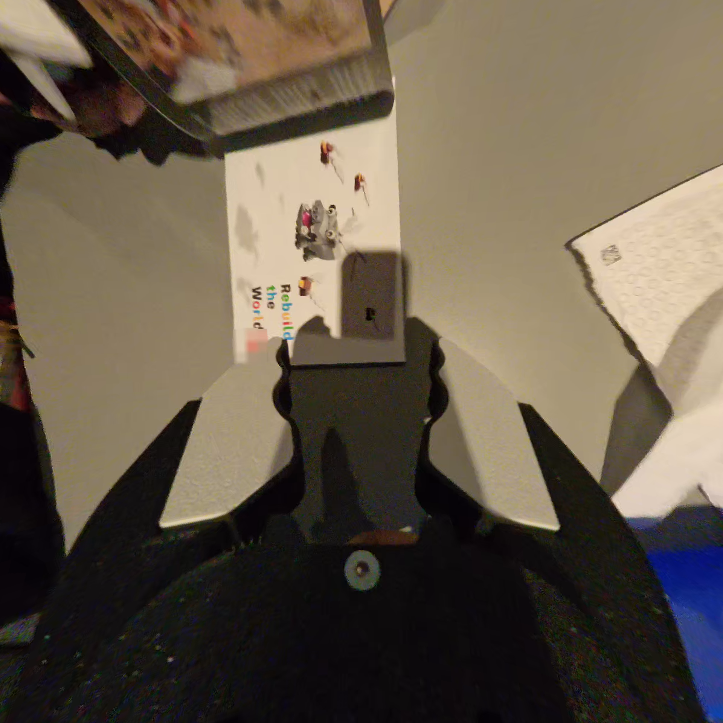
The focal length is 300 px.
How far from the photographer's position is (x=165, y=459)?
0.072 metres

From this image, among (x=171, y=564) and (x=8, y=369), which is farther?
(x=8, y=369)

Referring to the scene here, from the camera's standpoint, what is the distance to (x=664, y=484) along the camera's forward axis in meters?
0.183

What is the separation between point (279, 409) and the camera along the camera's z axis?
9.1cm

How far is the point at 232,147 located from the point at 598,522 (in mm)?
295

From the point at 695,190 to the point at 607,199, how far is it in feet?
0.142

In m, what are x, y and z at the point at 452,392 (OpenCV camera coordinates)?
(0.028, 0.010, 0.094)

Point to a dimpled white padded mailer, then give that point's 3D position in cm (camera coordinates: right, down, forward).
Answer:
(657,297), at (18.5, -4.0, 18.9)

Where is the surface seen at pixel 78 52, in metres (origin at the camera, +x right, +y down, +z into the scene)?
(-0.116, -0.127, 0.124)

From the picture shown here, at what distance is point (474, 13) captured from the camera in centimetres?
20.5

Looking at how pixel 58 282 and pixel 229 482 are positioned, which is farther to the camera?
pixel 58 282

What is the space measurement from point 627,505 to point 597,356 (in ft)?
0.321

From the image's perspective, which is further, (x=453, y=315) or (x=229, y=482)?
(x=453, y=315)

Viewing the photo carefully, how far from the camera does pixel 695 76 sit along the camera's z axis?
19.1 centimetres

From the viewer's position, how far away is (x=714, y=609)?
0.509ft

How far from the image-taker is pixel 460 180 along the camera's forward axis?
211 mm

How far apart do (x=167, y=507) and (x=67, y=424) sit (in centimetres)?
28.3

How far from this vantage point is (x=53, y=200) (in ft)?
0.816
